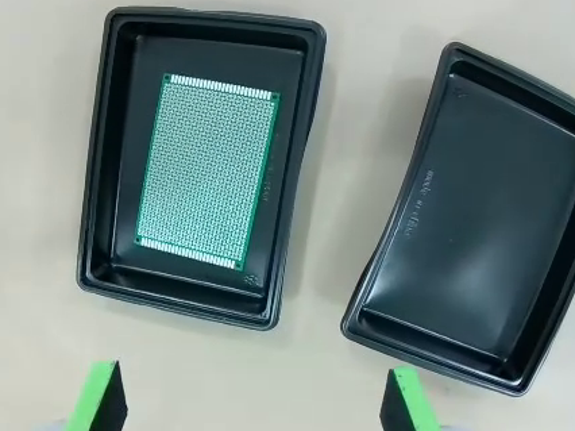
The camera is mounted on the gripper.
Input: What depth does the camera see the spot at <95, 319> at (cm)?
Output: 34.0 cm
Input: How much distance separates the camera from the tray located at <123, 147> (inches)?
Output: 12.5 in
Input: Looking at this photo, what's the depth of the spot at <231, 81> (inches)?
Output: 12.0 in
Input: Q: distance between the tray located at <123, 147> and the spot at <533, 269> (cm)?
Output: 29.3 cm
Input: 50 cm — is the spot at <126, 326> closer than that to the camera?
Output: yes
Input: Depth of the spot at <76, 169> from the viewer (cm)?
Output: 32.6 cm
